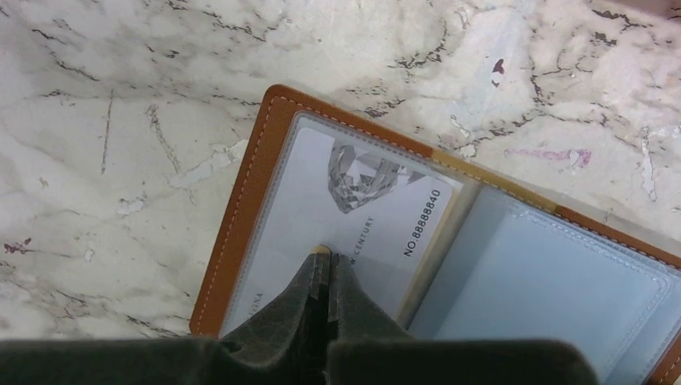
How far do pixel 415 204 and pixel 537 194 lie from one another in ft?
0.133

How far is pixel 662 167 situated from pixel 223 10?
0.150 m

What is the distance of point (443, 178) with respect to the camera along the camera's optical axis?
0.139 meters

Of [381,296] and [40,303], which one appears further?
[40,303]

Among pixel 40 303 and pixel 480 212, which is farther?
pixel 40 303

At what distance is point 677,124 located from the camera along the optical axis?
5.17 inches

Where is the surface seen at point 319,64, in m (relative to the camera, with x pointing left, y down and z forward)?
(0.007, -0.042, 0.146)

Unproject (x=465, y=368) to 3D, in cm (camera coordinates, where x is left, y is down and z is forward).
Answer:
(-0.9, 1.3, 3.2)

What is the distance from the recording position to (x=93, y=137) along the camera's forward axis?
165mm

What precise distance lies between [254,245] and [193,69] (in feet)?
0.214

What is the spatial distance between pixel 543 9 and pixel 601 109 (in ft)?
0.117

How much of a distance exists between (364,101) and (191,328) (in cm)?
11.3

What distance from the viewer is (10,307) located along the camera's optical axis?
0.189 meters

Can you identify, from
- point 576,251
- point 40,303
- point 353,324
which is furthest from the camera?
point 40,303

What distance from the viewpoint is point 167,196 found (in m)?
0.165

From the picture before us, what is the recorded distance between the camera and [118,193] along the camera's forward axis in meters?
0.168

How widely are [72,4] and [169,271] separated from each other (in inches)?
4.03

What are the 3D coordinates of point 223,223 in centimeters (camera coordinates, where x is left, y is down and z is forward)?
(4.4, 1.1, 16.2)

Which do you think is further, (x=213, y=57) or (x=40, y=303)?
(x=40, y=303)

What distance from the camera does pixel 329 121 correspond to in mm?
145

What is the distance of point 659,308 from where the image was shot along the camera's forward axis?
135 millimetres

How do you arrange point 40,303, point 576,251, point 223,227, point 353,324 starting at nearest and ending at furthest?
point 353,324, point 576,251, point 223,227, point 40,303

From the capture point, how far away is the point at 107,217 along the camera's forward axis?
0.171 metres
